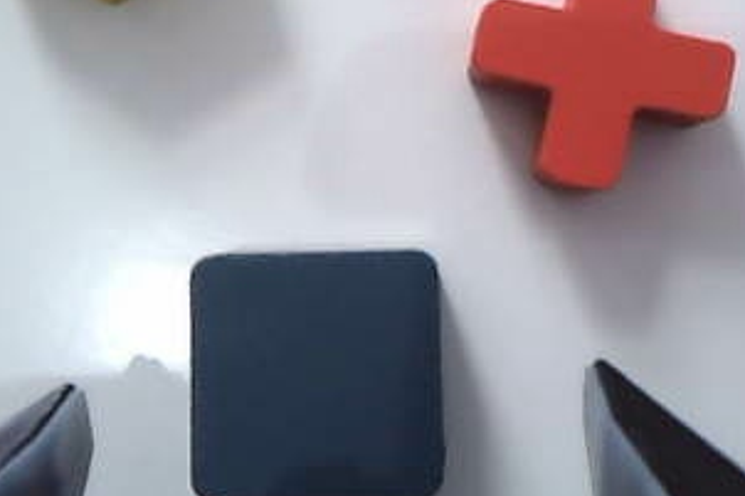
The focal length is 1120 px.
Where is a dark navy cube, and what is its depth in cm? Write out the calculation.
Location: (316, 346)
Endpoints: (193, 378), (440, 378)
Apparent span = 440 − 193 = 247 px
True span ≈ 3.2 cm
Distance from the camera = focal length × true span / apparent span = 1120 × 3.2 / 247 = 14.5 cm
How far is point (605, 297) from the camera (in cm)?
16.1
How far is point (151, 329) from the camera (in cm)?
16.1
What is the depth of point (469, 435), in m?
0.16
